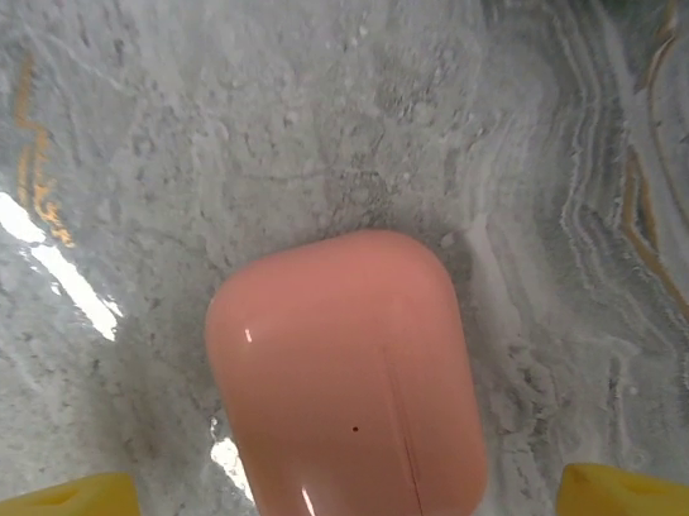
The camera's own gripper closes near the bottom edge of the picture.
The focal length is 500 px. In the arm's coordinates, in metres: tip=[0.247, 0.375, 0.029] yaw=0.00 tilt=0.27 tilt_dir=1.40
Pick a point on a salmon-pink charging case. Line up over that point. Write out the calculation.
Salmon-pink charging case: at (347, 392)
Where the gripper would land: (347, 491)
Offset right in the image ≈ 0.000 m
Offset up in the image ≈ 0.023 m
Image right, in the arm's axes = (cos(yaw), sin(yaw)) = (cos(0.00), sin(0.00)) = (1.000, 0.000)
Image up, in the arm's axes = (-sin(yaw), cos(yaw)) = (0.000, 1.000)
Move = offset right · image right + offset up · image up = 0.000 · (1.000, 0.000) + 0.023 · (0.000, 1.000) = (0.000, 0.023) m
Target = tip + move = (0.247, 0.375) + (0.000, 0.023) = (0.247, 0.398) m
Length of the move = √(0.000² + 0.023²) = 0.023 m
Lined up before the move (within 0.02 m)? 0.023 ≥ 0.02, so no
